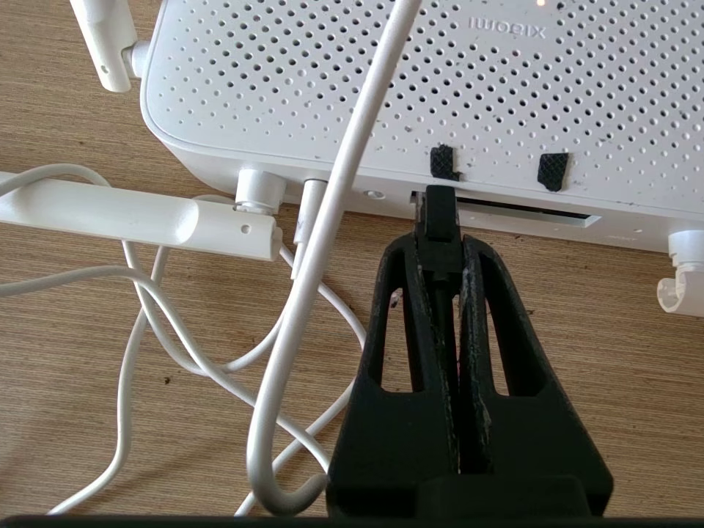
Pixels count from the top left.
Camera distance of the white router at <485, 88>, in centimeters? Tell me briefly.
Approximately 14.2 centimeters.
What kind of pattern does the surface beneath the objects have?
A fine wood grain
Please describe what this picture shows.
A black gripper reaches towards a white router with antennas and cables, which rests on a brown wood-grain surface.
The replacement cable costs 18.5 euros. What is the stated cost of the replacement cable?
18.5 euros
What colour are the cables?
The cables are white.
